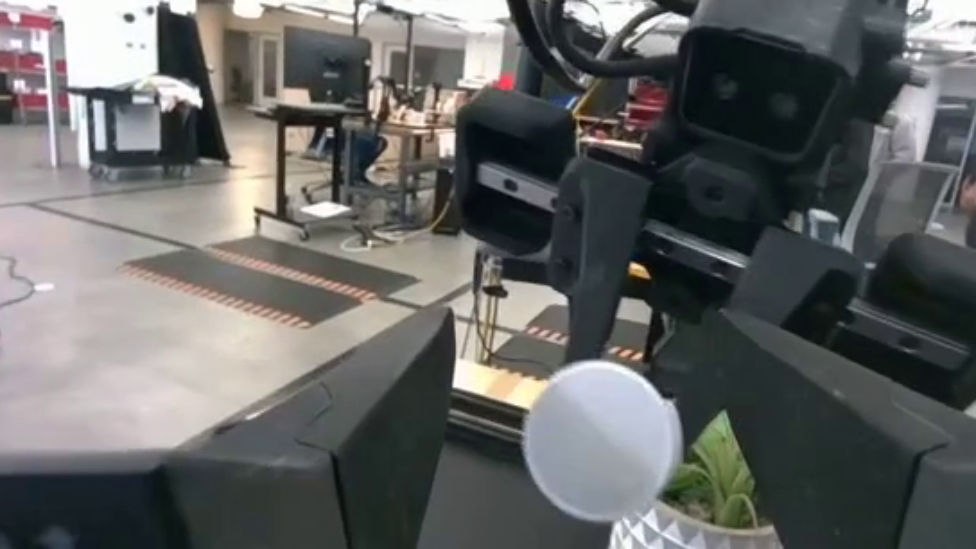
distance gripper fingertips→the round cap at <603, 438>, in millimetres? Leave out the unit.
25

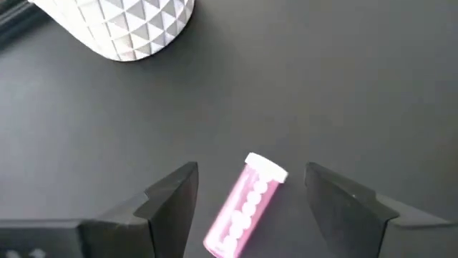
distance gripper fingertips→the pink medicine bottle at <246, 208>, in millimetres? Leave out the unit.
39

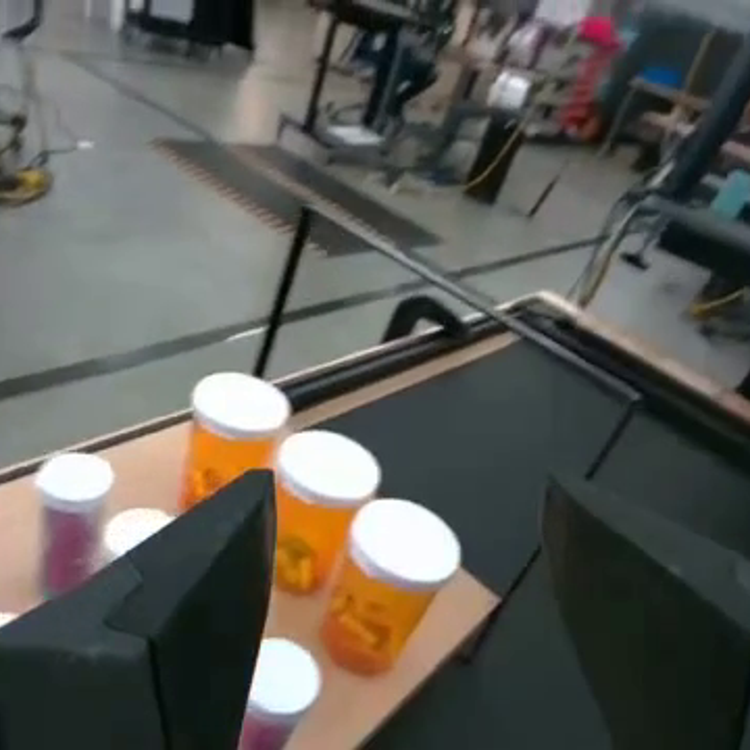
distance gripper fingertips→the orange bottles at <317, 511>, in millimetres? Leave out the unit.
178

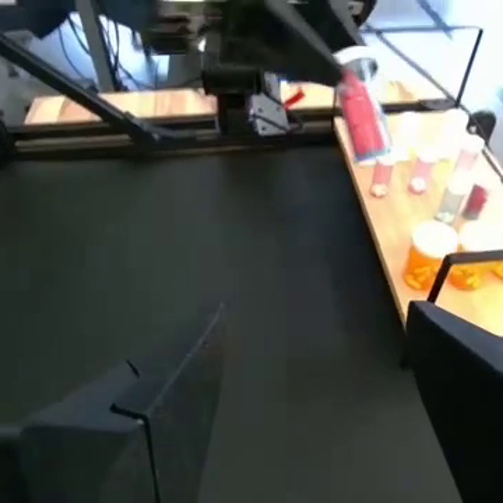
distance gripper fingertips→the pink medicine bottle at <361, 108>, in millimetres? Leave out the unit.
178

